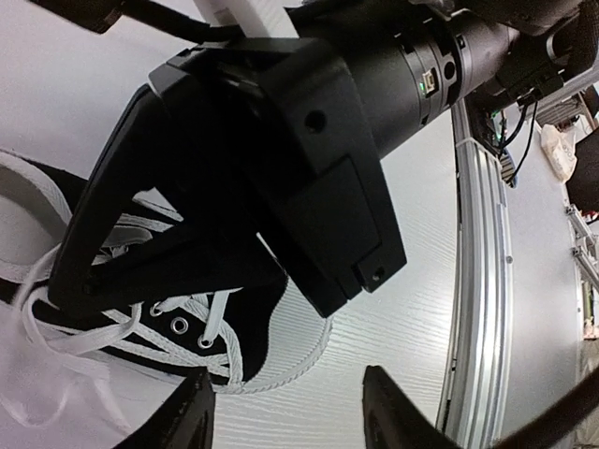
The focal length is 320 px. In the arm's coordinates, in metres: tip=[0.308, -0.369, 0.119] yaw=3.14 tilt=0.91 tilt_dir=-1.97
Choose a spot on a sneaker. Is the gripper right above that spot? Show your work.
Sneaker: pixel (258, 337)
Where the gripper would land: (229, 365)
Error right in the picture ≈ 0.017 m
Error up in the picture ≈ 0.016 m
Picture right, in the arm's axes = (cos(yaw), sin(yaw)) = (cos(3.14), sin(3.14)) = (-1.000, 0.002)
Picture up, in the arm's axes = (-sin(yaw), cos(yaw)) = (-0.002, -1.000)
Move = error right * picture right + error up * picture up = 0.017 * (-1.000, 0.002) + 0.016 * (-0.002, -1.000) = (-0.017, -0.016) m
New position = tip + move = (0.308, -0.369) + (-0.017, -0.016) = (0.291, -0.385) m
Length of the move = sqrt((-0.017)^2 + (-0.016)^2) = 0.023 m
Lined up (within 0.02 m)? 0.023 >= 0.02, so no
